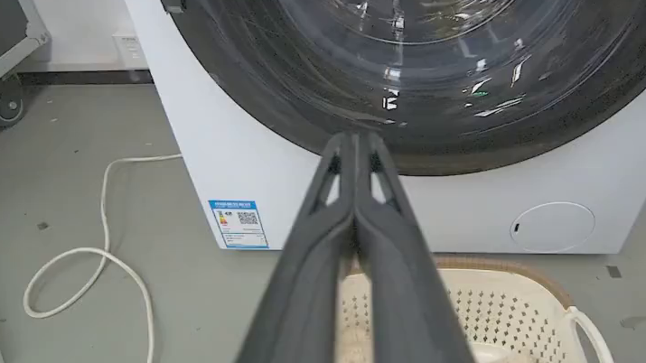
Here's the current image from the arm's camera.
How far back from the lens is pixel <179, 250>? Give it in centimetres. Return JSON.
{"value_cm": 77.6}
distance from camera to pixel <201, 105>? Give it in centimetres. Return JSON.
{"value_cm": 52.6}
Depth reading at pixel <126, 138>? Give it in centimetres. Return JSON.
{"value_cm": 103.5}
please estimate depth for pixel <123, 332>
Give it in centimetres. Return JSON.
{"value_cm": 68.5}
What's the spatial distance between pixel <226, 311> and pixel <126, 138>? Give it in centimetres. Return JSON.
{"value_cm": 54.5}
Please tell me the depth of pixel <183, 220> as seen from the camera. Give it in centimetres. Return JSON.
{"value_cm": 82.3}
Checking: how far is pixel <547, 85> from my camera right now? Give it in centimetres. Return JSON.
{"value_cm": 39.9}
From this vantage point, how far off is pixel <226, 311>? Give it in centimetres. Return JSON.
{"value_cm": 68.3}
